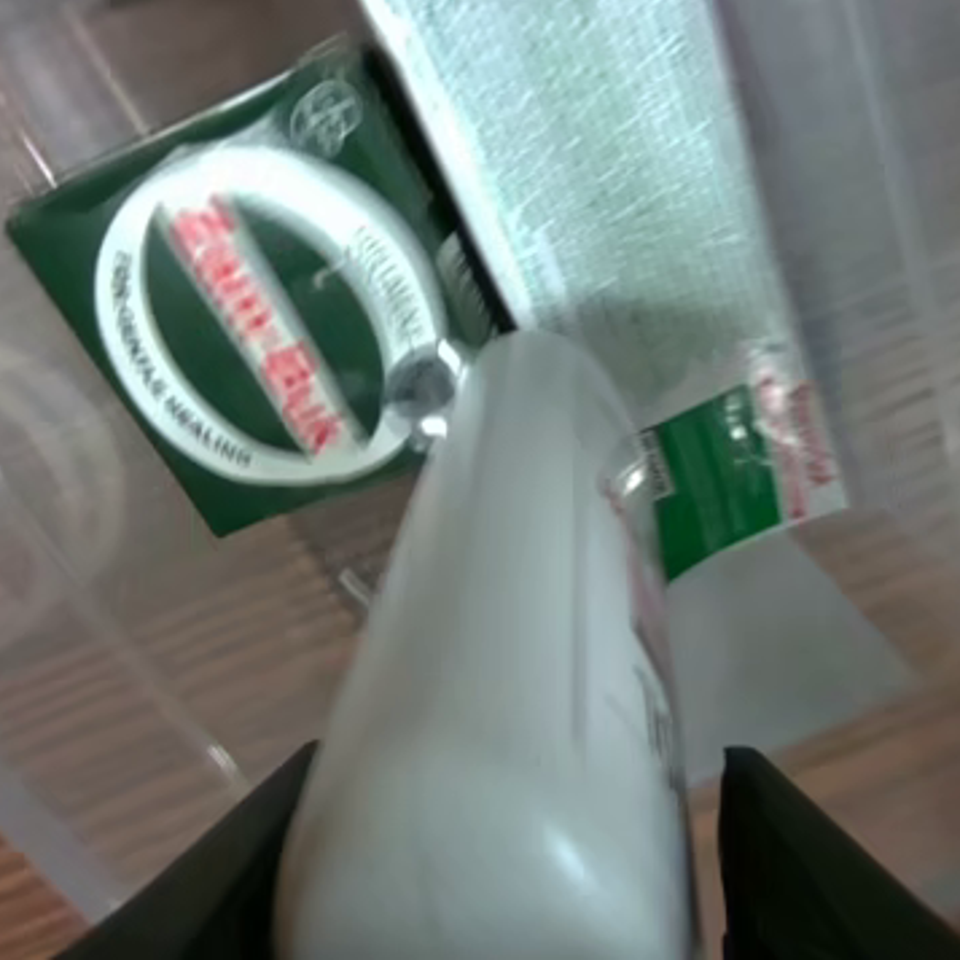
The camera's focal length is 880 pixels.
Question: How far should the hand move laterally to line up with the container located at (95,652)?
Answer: For the container located at (95,652): 0.100 m to the left.

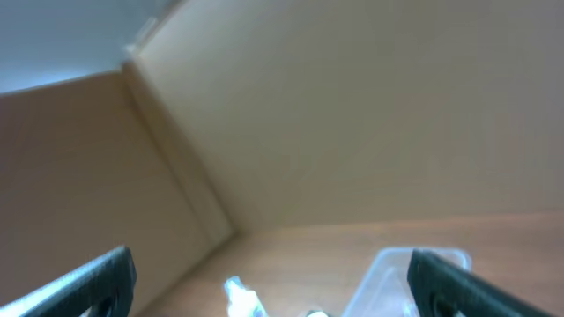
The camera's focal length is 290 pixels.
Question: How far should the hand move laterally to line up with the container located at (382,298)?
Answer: For the container located at (382,298): 0.148 m to the right.

